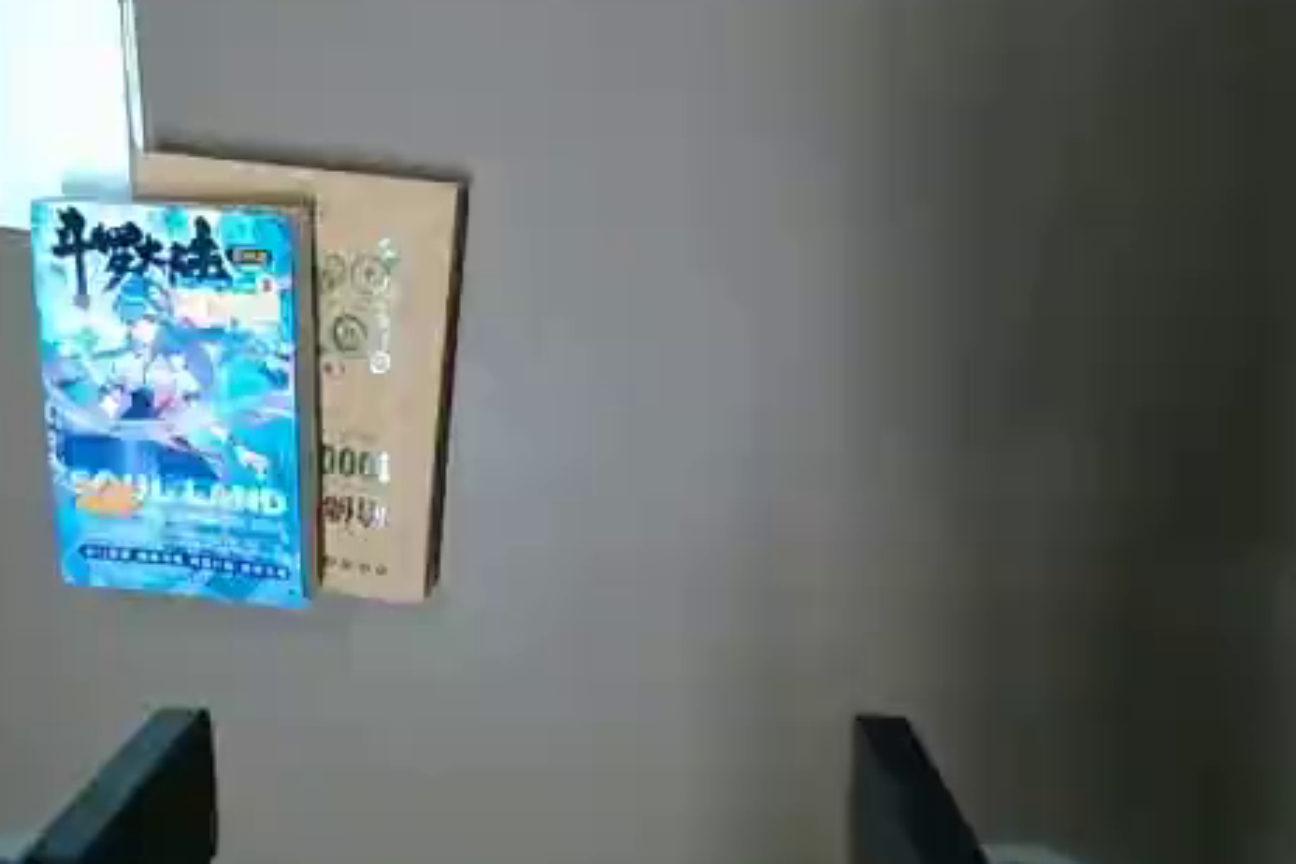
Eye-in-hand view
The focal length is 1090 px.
What is the longest dimension of the blue book @ 175,405? Round it. Tell me briefly.

Looks like 21 cm.

Give me the range from the camera to the blue book @ 175,405. Round it. Tell me briefly.

57 cm, roughly.

What's the distance between the blue book @ 175,405 and the brown book @ 382,377? Round it. Tell me briefly.

Just about 11 cm.

